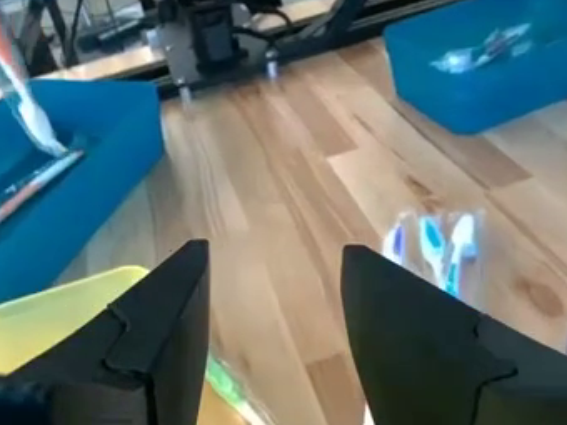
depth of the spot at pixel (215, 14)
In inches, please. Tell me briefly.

Estimated at 23.5 in.

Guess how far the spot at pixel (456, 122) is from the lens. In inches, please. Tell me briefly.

Maybe 19.0 in.

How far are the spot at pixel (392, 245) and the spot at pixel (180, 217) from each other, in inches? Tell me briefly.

About 7.2 in, straight-line.

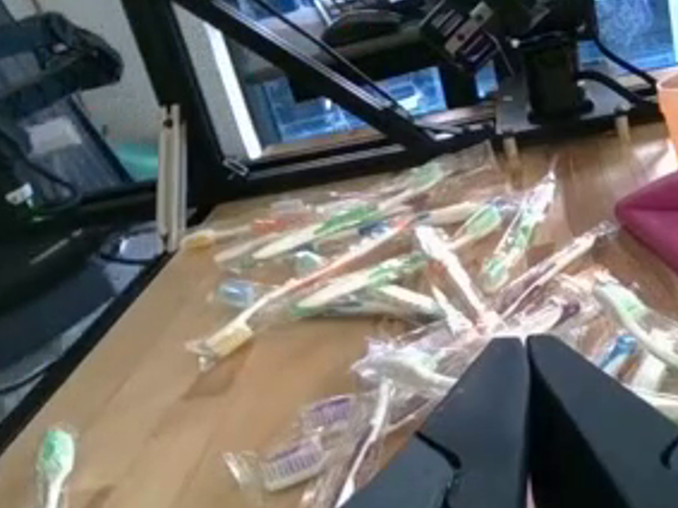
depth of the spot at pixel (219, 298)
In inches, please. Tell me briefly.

Estimated at 23.2 in.

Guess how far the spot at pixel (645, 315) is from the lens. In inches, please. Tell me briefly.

Maybe 15.1 in.

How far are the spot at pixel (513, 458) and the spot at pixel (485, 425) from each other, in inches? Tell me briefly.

About 0.3 in, straight-line.

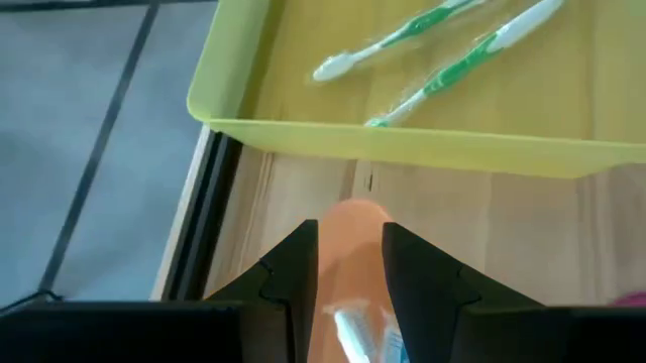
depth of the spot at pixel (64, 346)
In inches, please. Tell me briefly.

Estimated at 1.4 in.

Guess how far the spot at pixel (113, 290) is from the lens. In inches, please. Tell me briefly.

Maybe 50.1 in.

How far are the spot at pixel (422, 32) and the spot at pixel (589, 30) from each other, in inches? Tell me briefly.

About 4.2 in, straight-line.

